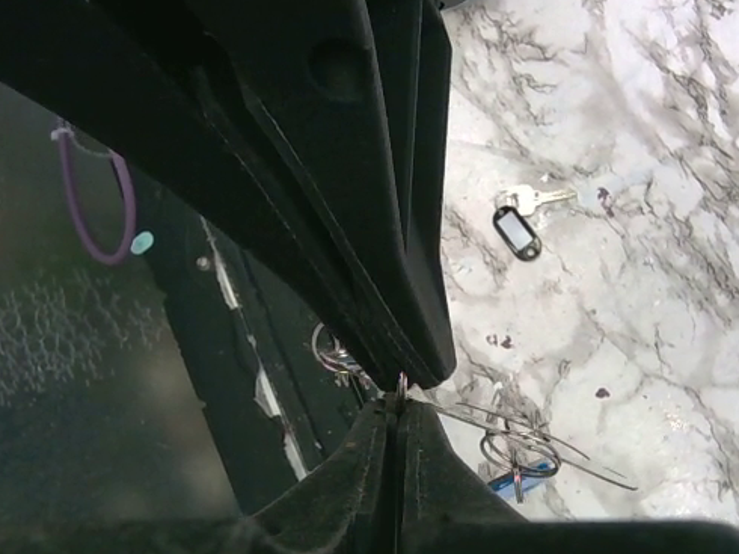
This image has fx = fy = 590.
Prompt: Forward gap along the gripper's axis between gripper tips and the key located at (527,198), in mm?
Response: 299 mm.

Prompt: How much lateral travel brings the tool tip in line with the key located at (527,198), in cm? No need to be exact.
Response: 8 cm right.

